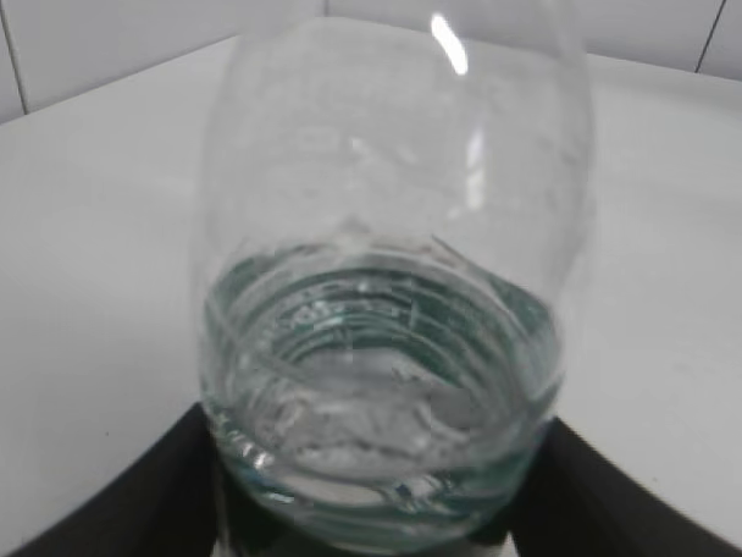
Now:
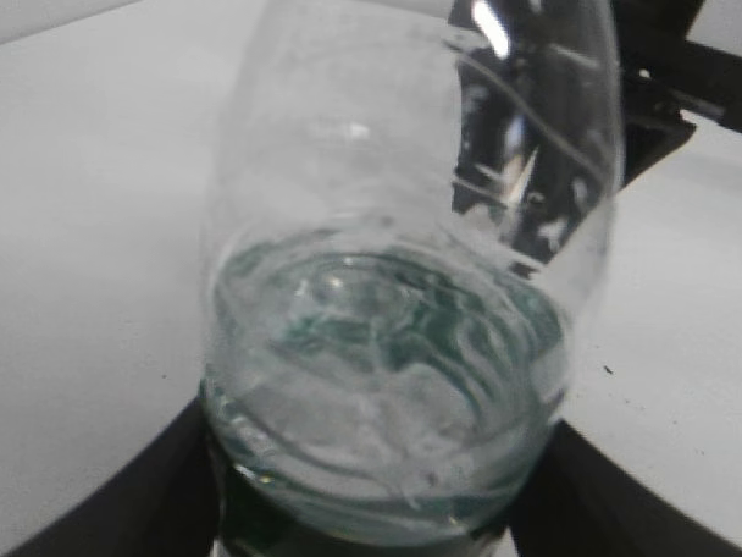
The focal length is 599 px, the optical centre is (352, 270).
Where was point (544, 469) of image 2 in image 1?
on the gripper
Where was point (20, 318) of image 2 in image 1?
[17, 518]
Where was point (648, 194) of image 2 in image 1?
out of view
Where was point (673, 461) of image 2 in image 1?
out of view
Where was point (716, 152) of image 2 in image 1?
out of view
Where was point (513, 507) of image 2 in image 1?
on the gripper
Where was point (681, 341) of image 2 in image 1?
out of view
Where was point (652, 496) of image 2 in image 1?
on the gripper
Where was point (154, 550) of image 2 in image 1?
on the gripper
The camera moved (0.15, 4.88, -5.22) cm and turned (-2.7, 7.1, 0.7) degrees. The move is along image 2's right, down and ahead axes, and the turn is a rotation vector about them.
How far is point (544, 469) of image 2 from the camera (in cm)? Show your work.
Same point in image 1: it moves with the camera, so can't triangulate
Depth: about 9.8 cm
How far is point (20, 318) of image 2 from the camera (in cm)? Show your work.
Same point in image 1: (17, 518)
Lens distortion: small
Corrected for the turn = (17, 518) rotated by (2.7, -7.1, -0.7) degrees = (-77, 509)
Shift in y = 509 - 318 = 191 px
Pixels from centre = 509 - 270 = 239 px
Depth = (focal length * move down - pixels from centre * move ahead) / shift = (599 * 4.88 - 239 * (-5.22)) / 191 = (2923.12 - (-1247.58)) / 191 = 4170.7 / 191 = 21.8 cm
